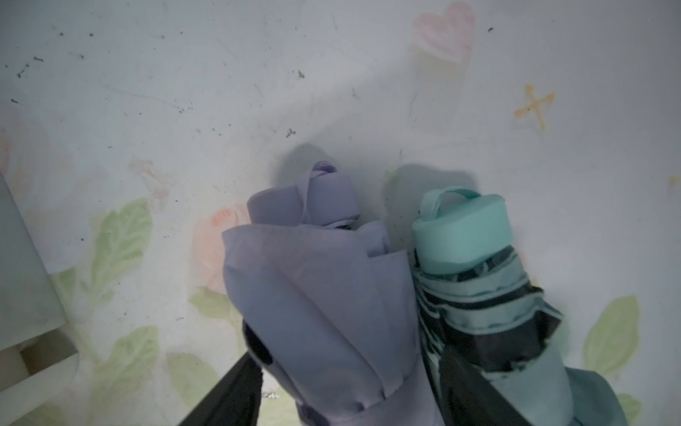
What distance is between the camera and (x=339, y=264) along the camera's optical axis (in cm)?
8.3

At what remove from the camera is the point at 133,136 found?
14.0cm

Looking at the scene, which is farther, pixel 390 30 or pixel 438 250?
pixel 390 30

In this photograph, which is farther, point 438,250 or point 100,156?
point 100,156

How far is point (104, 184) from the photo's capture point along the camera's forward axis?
14.0cm

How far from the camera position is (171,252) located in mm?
141

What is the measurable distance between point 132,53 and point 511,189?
23.6 cm

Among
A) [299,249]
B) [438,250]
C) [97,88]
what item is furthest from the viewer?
[97,88]

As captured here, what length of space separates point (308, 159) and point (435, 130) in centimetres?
7.7

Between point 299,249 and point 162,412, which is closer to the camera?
point 299,249

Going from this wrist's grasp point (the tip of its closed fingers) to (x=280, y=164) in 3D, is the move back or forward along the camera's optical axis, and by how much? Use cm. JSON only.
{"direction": "forward", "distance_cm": 4.6}

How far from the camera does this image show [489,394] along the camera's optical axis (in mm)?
68

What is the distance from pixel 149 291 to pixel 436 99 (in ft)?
0.659

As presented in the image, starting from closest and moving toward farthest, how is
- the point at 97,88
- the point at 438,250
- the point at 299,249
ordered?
the point at 299,249 < the point at 438,250 < the point at 97,88

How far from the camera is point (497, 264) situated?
107 mm

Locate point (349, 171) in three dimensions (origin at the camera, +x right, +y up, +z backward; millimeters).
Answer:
(3, 27, -142)

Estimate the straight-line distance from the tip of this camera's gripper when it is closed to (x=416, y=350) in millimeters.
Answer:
31

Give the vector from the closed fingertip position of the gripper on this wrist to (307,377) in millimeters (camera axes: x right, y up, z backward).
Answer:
(-13, 0, 13)

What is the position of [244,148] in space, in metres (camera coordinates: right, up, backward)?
(-0.058, 0.040, -0.140)

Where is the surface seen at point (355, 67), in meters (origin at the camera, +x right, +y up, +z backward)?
(0.007, 0.084, -0.140)

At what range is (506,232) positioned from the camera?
0.115 meters

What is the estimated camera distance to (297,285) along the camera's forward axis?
0.083 meters

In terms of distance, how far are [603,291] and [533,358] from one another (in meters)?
0.096

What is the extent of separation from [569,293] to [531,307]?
0.074 meters

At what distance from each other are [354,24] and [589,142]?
0.154 metres

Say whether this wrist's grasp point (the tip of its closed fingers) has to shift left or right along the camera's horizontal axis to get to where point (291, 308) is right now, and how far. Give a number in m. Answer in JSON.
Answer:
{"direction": "left", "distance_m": 0.019}

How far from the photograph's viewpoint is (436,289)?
0.340 feet
